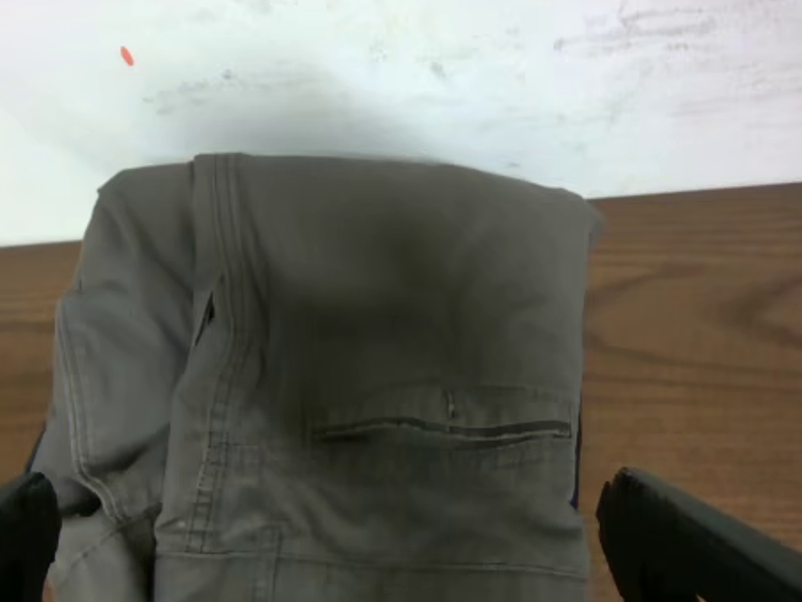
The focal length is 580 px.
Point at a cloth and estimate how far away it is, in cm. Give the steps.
Position in the image: (309, 455)
Opposite edges: (56, 382), (579, 398)
Span in pixels = √((579 - 56)² + (398 - 382)²) = 523 px
Physical span ≈ 25.0 cm
Distance = focal length · physical span / span in pixels = 580 · 25.0 / 523 = 27.7 cm
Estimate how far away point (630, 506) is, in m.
0.087
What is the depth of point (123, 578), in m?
0.237
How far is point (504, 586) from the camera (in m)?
0.236
